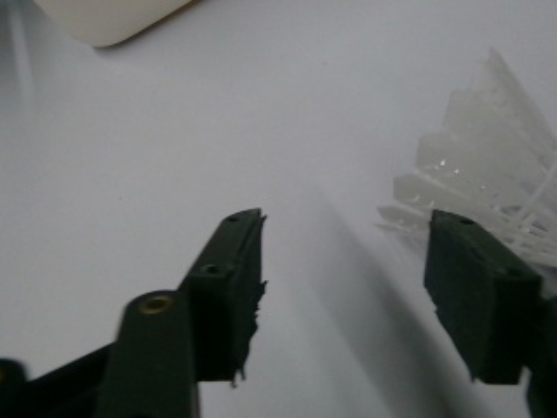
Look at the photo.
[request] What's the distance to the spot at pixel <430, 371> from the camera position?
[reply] The camera sees the spot at pixel <430, 371> at a depth of 116 millimeters.
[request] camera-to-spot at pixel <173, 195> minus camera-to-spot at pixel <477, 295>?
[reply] The additional distance from the camera to the spot at pixel <173, 195>, beyond the spot at pixel <477, 295>, is 117 millimeters.
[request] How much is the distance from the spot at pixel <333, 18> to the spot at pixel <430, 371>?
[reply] The distance separating the spot at pixel <333, 18> and the spot at pixel <430, 371> is roughly 188 millimeters.
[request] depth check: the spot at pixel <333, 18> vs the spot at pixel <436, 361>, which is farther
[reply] Of the two, the spot at pixel <333, 18> and the spot at pixel <436, 361>, the farther is the spot at pixel <333, 18>.
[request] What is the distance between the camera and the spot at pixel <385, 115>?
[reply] The spot at pixel <385, 115> is at a depth of 168 millimeters.
